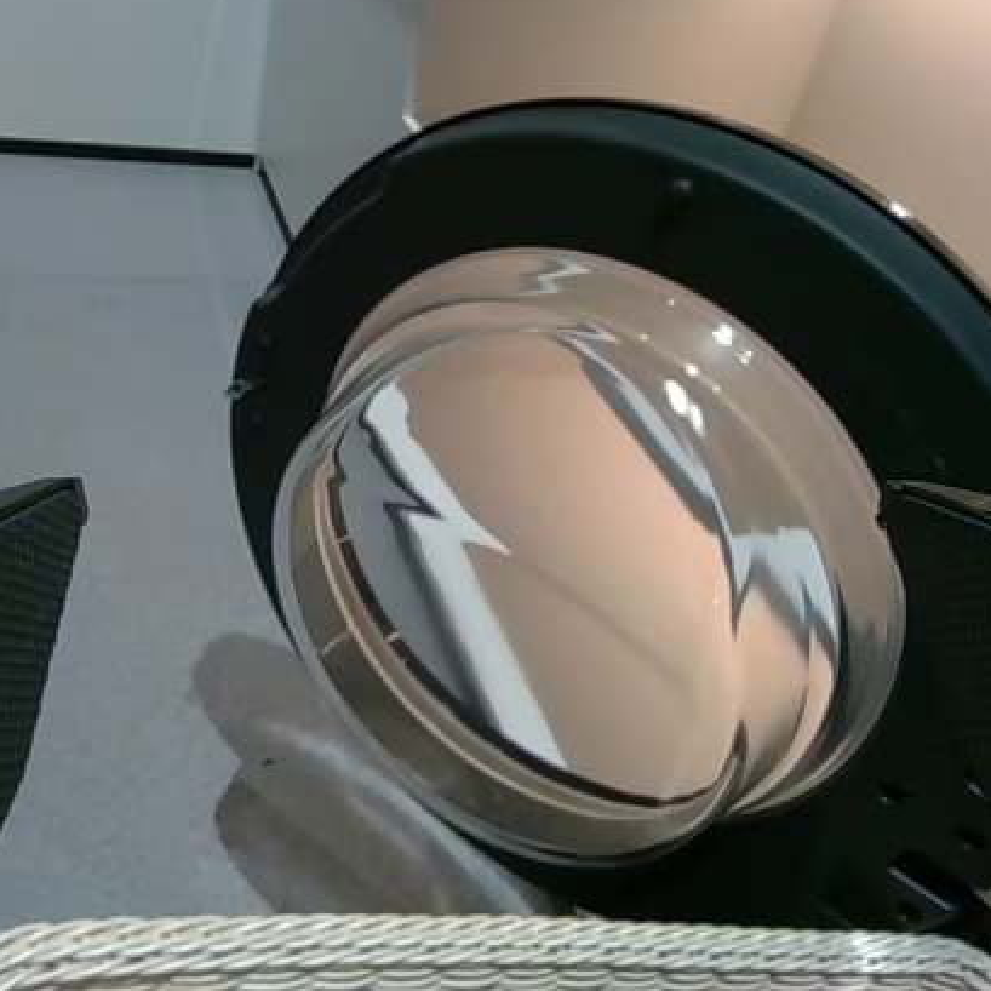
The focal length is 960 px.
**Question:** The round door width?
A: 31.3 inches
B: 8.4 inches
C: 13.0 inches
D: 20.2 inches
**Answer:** C

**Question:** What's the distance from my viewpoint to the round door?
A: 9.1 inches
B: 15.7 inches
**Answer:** B

